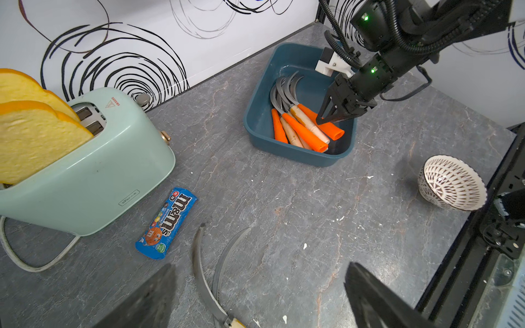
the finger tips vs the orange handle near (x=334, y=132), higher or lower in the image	Lower
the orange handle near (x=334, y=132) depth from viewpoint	16.4 inches
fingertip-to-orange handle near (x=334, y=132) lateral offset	Right 6.6 inches
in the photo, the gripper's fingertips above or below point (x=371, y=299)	Above
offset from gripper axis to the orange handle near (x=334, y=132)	Right 6.6 inches, then down 1.5 inches
